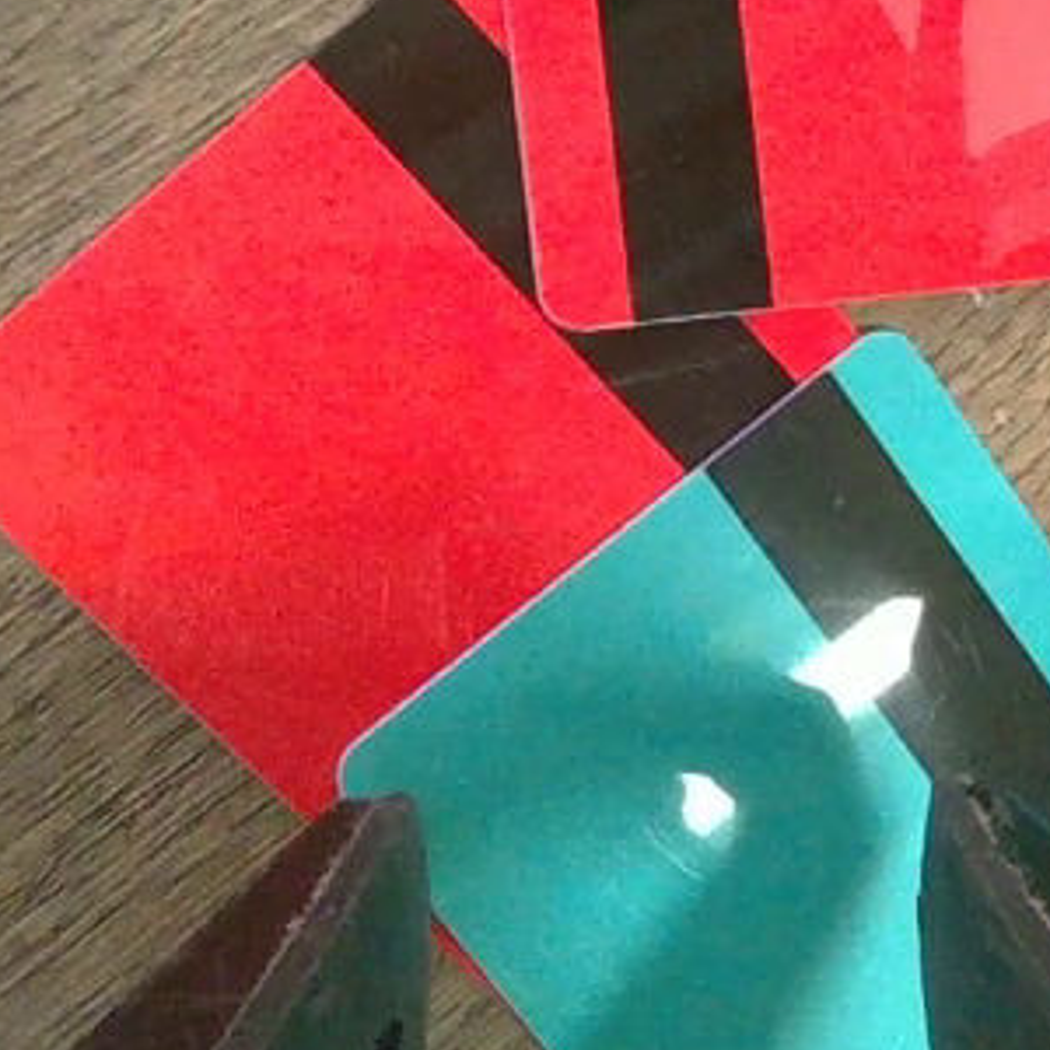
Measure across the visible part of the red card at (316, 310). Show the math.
Physical size ≈ 3.9 cm
Endpoints: (188, 165), (554, 580)
Size in pixels = √((554 - 188)² + (580 - 165)²) = 553 px
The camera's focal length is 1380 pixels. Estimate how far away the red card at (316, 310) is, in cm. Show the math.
Distance = focal length · physical size / size in pixels = 1380 · 3.9 / 553 = 9.7 cm
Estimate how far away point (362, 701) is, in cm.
9.7
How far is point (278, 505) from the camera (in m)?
0.10
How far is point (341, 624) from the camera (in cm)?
9.7
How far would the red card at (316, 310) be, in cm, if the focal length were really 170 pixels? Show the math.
Distance = focal length · physical size / size in pixels = 170 · 3.9 / 553 = 1.2 cm
